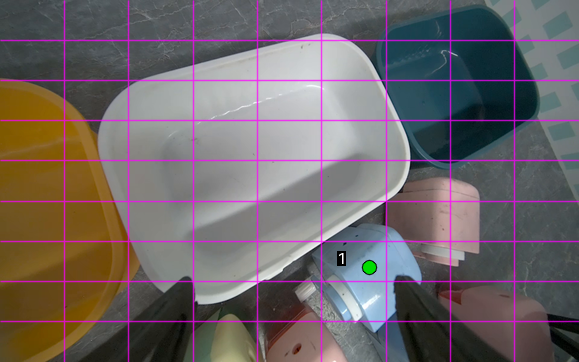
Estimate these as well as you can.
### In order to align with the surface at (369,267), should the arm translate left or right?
right

